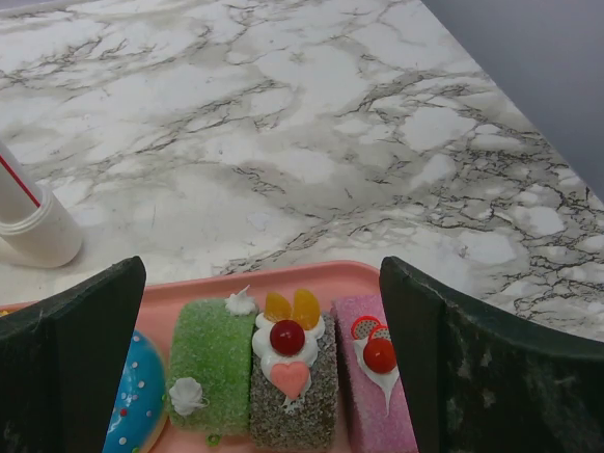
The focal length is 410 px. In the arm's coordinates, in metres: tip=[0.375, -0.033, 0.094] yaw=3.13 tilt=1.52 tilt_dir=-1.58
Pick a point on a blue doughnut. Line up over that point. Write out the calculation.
Blue doughnut: at (137, 408)
Going straight down, the gripper lands at: (263, 295)
Error right in the picture ≈ -0.055 m
Error up in the picture ≈ -0.037 m
Picture right, in the arm's axes = (cos(yaw), sin(yaw)) = (cos(3.13), sin(3.13)) = (-1.000, 0.012)
Picture up, in the arm's axes = (-sin(yaw), cos(yaw)) = (-0.012, -1.000)
Move = error right × picture right + error up × picture up = -0.055 × (-1.000, 0.012) + (-0.037) × (-0.012, -1.000) = (0.055, 0.036) m
Goal = tip + move = (0.375, -0.033) + (0.055, 0.036) = (0.430, 0.003) m
Length of the move = √(0.055² + 0.036²) = 0.066 m
Lined up already (within 0.02 m)? 0.066 ≥ 0.02, so no
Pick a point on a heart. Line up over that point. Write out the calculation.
Heart: at (291, 384)
Going straight down, the gripper lands at: (263, 295)
Error right in the picture ≈ 0.010 m
Error up in the picture ≈ -0.033 m
Picture right, in the arm's axes = (cos(yaw), sin(yaw)) = (cos(3.13), sin(3.13)) = (-1.000, 0.012)
Picture up, in the arm's axes = (-sin(yaw), cos(yaw)) = (-0.012, -1.000)
Move = error right × picture right + error up × picture up = 0.010 × (-1.000, 0.012) + (-0.033) × (-0.012, -1.000) = (-0.010, 0.033) m
Goal = tip + move = (0.375, -0.033) + (-0.010, 0.033) = (0.365, 0.000) m
Length of the move = √((-0.010)² + 0.033²) = 0.034 m
Lined up already (within 0.02 m)? 0.034 ≥ 0.02, so no
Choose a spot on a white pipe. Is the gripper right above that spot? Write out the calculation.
White pipe: at (3, 191)
Going straight down, the gripper lands at: (263, 295)
Error right in the picture ≈ -0.119 m
Error up in the picture ≈ 0.046 m
Picture right, in the arm's axes = (cos(yaw), sin(yaw)) = (cos(3.13), sin(3.13)) = (-1.000, 0.012)
Picture up, in the arm's axes = (-sin(yaw), cos(yaw)) = (-0.012, -1.000)
Move = error right × picture right + error up × picture up = -0.119 × (-1.000, 0.012) + 0.046 × (-0.012, -1.000) = (0.118, -0.047) m
Goal = tip + move = (0.375, -0.033) + (0.118, -0.047) = (0.493, -0.080) m
Length of the move = √(0.118² + (-0.047)²) = 0.127 m
Lined up (within 0.02 m)? 0.127 ≥ 0.02, so no
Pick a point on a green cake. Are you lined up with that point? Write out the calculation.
Green cake: at (211, 352)
Going straight down, the gripper lands at: (263, 295)
Error right in the picture ≈ -0.021 m
Error up in the picture ≈ -0.019 m
Picture right, in the arm's axes = (cos(yaw), sin(yaw)) = (cos(3.13), sin(3.13)) = (-1.000, 0.012)
Picture up, in the arm's axes = (-sin(yaw), cos(yaw)) = (-0.012, -1.000)
Move = error right × picture right + error up × picture up = -0.021 × (-1.000, 0.012) + (-0.019) × (-0.012, -1.000) = (0.021, 0.019) m
Goal = tip + move = (0.375, -0.033) + (0.021, 0.019) = (0.396, -0.014) m
Length of the move = √(0.021² + 0.019²) = 0.028 m
Lined up (within 0.02 m)? 0.028 ≥ 0.02, so no
